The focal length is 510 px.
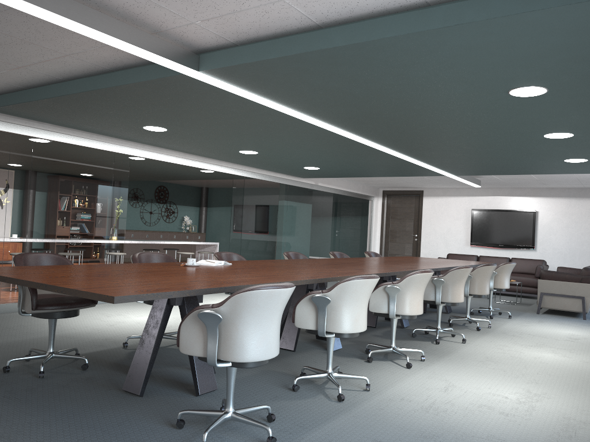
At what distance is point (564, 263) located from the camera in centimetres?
1030

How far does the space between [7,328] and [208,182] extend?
9487 millimetres

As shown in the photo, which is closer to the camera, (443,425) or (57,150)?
(443,425)

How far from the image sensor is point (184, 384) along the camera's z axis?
3.24 meters

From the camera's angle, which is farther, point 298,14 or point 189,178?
point 189,178

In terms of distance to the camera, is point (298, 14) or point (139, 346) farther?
point (139, 346)

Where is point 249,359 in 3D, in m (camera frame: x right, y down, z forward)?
(-0.21, 0.63, 2.32)

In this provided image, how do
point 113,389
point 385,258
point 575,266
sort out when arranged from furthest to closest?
point 575,266
point 385,258
point 113,389

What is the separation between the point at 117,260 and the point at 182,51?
3.89m

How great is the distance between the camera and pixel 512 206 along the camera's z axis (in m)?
10.9

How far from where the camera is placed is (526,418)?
9.69ft

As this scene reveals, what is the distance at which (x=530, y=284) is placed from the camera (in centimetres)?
942

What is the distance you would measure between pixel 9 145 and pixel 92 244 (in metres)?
1.47

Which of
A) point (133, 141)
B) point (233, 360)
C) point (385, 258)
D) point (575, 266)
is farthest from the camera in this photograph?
point (575, 266)

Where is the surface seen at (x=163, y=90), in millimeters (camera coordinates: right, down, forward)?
(-1008, -999, 3911)

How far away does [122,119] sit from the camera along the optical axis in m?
5.09

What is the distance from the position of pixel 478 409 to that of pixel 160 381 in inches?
77.9

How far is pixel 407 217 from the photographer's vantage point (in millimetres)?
12252

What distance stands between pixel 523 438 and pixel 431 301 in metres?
2.46

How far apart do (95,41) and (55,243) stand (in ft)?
10.2

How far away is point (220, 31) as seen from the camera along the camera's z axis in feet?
10.2

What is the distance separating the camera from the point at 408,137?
17.2 ft

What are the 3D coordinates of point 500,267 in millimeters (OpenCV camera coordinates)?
(2707, 619, 6735)
